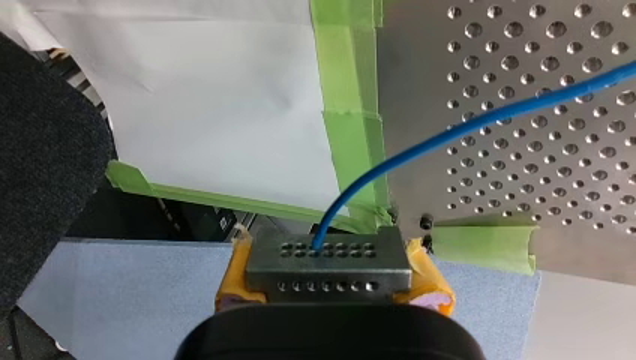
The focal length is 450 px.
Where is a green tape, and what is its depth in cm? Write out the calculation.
Location: (491, 246)
Opposite edges: (434, 250), (528, 250)
Apparent span = 528 - 434 = 94 px
Physical span ~ 7.5 cm
Distance from the camera = focal length * physical span / apparent span = 450 * 7.5 / 94 = 35.9 cm
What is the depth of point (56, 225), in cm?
42.3
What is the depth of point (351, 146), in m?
0.347
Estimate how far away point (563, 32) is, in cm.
23.1
